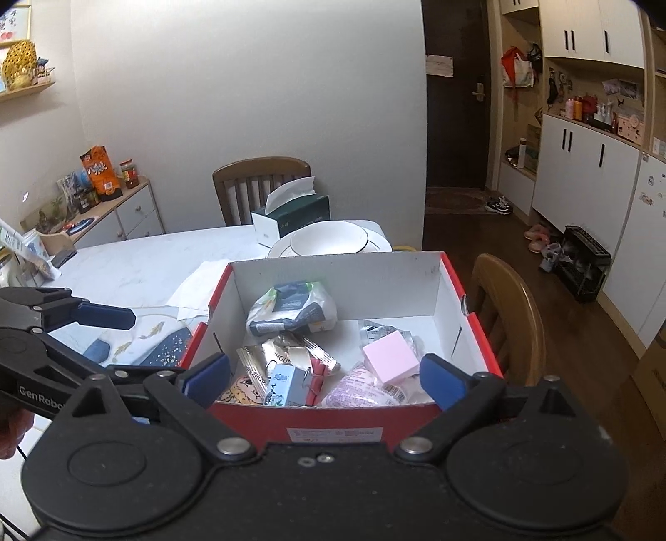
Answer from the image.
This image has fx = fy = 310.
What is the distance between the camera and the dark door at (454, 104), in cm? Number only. 233.3
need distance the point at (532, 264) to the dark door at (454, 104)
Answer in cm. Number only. 163.7
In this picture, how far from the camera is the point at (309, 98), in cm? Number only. 108.0
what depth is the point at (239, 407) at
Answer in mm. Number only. 216
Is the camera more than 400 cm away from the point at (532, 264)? Nope.
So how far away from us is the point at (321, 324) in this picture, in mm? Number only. 393
